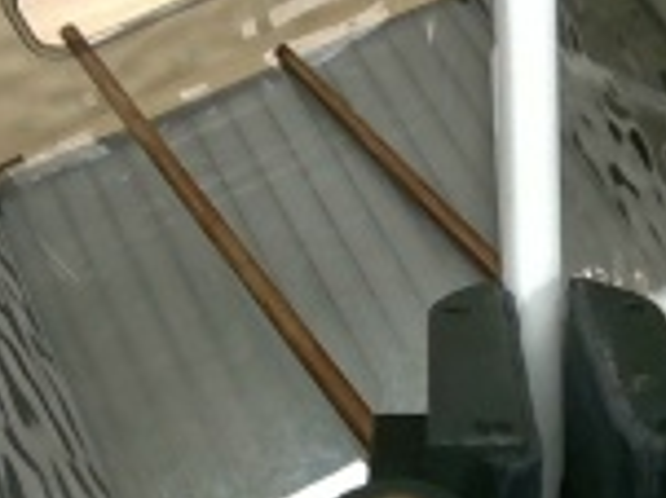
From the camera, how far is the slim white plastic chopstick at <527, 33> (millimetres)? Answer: Along the camera's viewing axis, the slim white plastic chopstick at <527, 33> is 91 mm out.
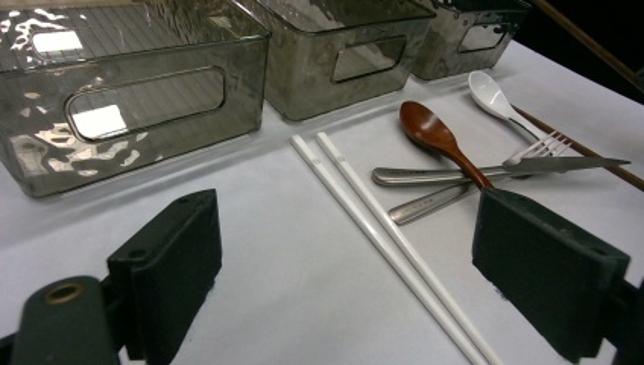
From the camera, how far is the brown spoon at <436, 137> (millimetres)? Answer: Along the camera's viewing axis, the brown spoon at <436, 137> is 272 mm out.
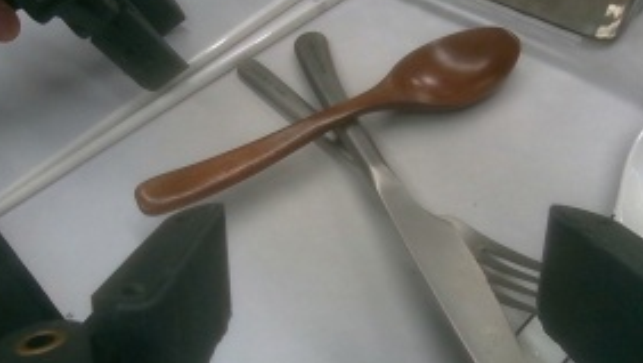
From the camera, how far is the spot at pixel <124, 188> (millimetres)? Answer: Along the camera's viewing axis, the spot at pixel <124, 188> is 230 mm out.
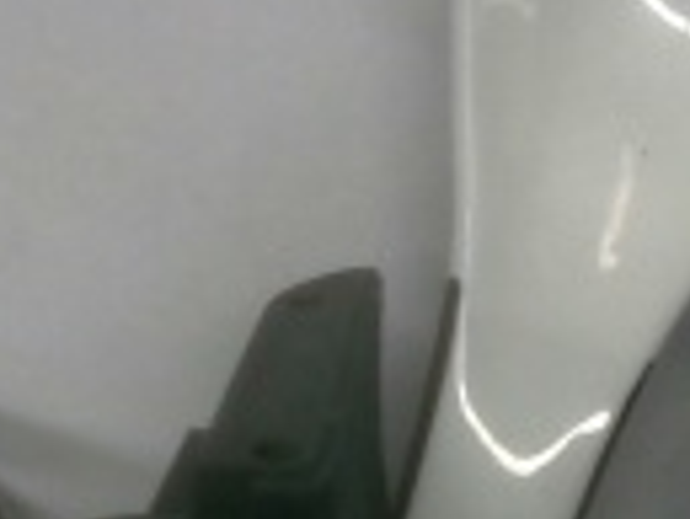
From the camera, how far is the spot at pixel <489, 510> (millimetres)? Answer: Along the camera's viewing axis, the spot at pixel <489, 510> is 105 mm out.
